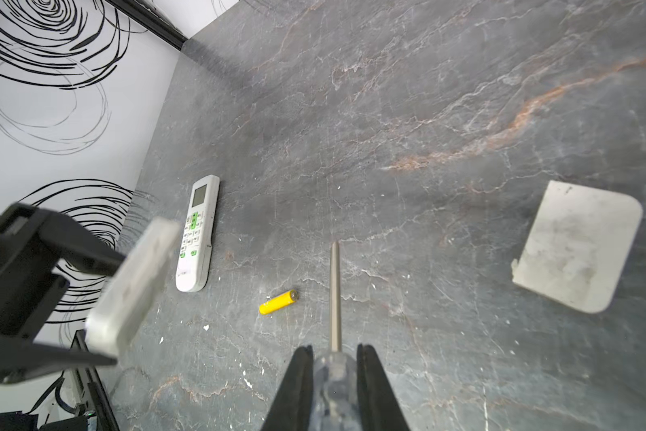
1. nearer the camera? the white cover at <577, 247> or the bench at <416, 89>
The white cover
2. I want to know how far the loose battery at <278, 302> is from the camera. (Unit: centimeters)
~25.0 centimeters
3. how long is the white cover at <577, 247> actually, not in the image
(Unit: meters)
~0.054 meters
